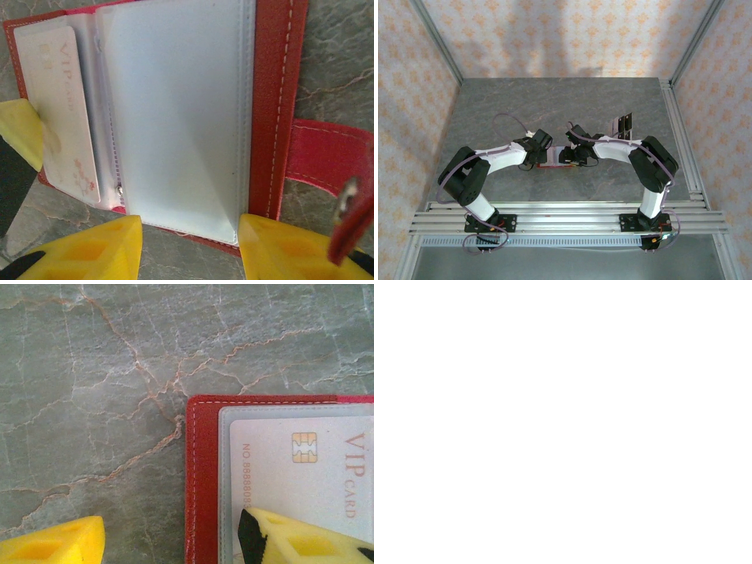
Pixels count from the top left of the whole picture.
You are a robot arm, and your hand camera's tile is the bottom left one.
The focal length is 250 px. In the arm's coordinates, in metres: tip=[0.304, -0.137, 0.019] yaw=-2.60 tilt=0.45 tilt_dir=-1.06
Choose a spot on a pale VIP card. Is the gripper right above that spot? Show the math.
Pale VIP card: at (305, 460)
Where the gripper would land: (172, 513)
Gap right in the picture ≈ 0.051 m
Gap up in the picture ≈ 0.022 m
Picture right, in the arm's axes = (cos(yaw), sin(yaw)) = (cos(-2.60), sin(-2.60)) = (-0.857, -0.516)
Picture up, in the arm's axes = (-sin(yaw), cos(yaw)) = (0.516, -0.857)
Move = gap right * picture right + gap up * picture up = 0.051 * (-0.857, -0.516) + 0.022 * (0.516, -0.857) = (-0.032, -0.045) m
New position = tip + move = (0.304, -0.137) + (-0.032, -0.045) = (0.272, -0.182) m
Length of the move = sqrt((-0.032)^2 + (-0.045)^2) = 0.055 m
Lined up (within 0.02 m)? 0.055 >= 0.02, so no
